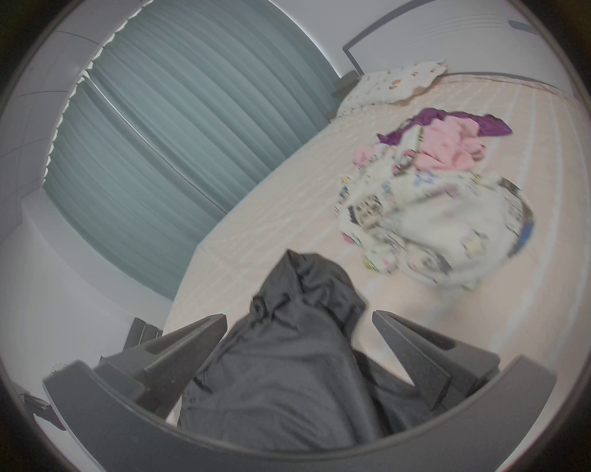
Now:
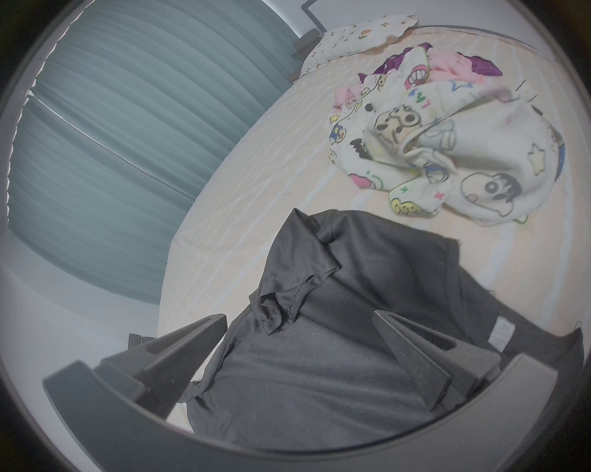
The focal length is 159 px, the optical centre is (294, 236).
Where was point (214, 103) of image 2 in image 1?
[256, 131]
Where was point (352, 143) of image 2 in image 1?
[348, 208]
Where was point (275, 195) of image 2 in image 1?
[291, 233]
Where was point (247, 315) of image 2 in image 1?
[247, 317]
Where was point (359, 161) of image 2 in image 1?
[349, 223]
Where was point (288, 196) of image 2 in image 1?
[301, 236]
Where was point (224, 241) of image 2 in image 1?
[245, 259]
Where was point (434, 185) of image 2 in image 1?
[387, 254]
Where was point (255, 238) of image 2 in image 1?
[269, 263]
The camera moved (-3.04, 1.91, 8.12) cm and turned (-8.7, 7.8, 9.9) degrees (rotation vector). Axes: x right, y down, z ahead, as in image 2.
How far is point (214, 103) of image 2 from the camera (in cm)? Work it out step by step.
Same point in image 1: (256, 131)
Lens distortion: too large to triangulate
Estimated depth ≈ 91.8 cm
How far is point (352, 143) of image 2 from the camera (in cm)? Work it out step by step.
Same point in image 1: (348, 208)
Lens distortion: too large to triangulate
Estimated depth ≈ 18.4 cm
